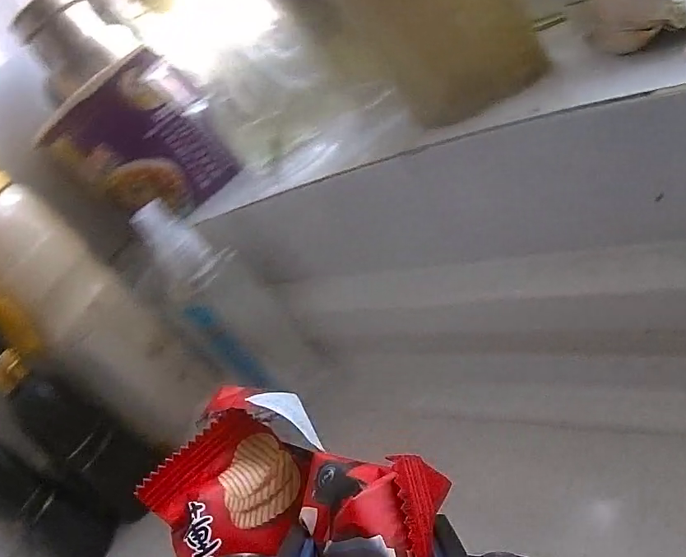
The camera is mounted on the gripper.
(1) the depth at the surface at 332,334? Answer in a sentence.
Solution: In camera coordinates, the surface at 332,334 has a depth of 31.6cm.
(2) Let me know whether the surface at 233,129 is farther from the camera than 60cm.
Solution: no
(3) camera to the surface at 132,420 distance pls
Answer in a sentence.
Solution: The depth at the surface at 132,420 is 36.3cm.
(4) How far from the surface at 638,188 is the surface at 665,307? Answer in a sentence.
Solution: The vector from the surface at 665,307 to the surface at 638,188 has a length of 4.0cm.
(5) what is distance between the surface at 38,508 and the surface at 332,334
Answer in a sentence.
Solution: A straight line from the surface at 38,508 to the surface at 332,334 would be 21.6cm long.
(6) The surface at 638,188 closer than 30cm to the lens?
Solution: yes
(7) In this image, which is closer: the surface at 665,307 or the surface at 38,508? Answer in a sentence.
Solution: Of the surface at 38,508 and the surface at 665,307, the one nearer the lens is the surface at 665,307.
